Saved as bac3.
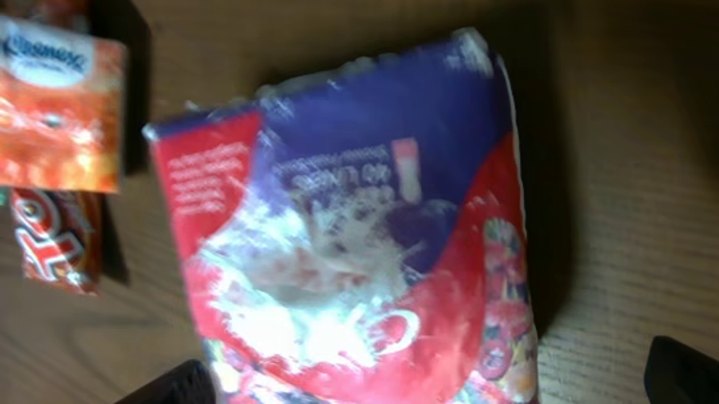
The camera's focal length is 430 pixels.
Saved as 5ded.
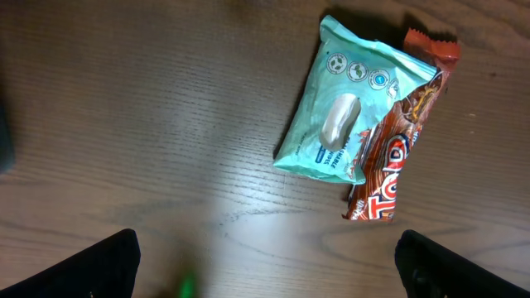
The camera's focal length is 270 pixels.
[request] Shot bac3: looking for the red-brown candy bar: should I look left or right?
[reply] Left.
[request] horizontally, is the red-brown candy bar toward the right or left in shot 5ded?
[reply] Right.
